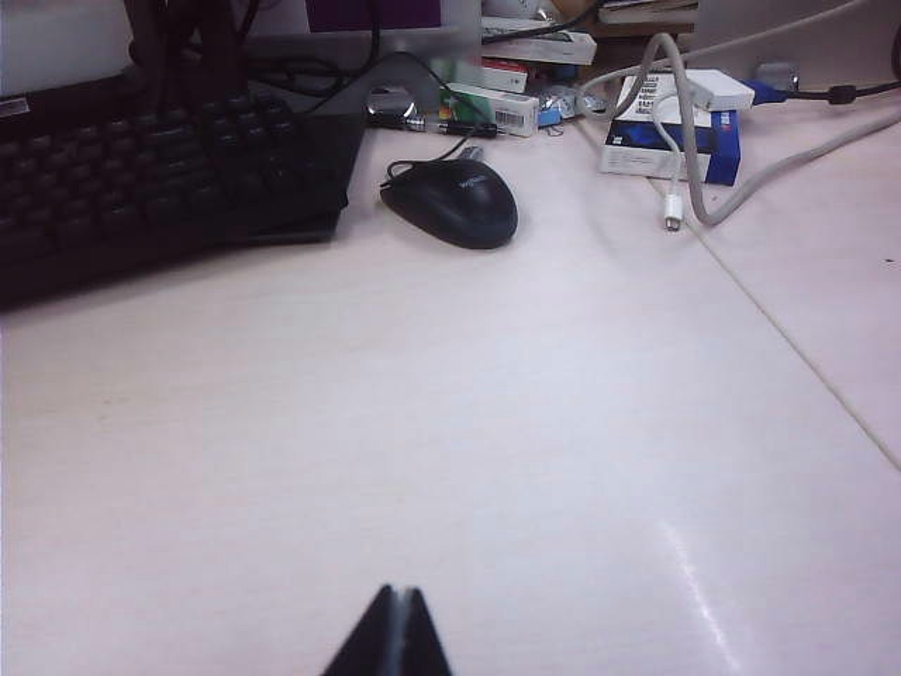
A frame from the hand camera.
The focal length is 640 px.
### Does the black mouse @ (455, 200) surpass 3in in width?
no

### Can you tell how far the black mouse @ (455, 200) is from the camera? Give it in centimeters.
roughly 39.4cm

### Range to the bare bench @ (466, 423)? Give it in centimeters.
roughly 28.6cm

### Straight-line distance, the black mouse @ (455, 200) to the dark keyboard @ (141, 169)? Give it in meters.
roughly 0.196m

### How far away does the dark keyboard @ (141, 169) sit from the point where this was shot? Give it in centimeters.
roughly 39.8cm

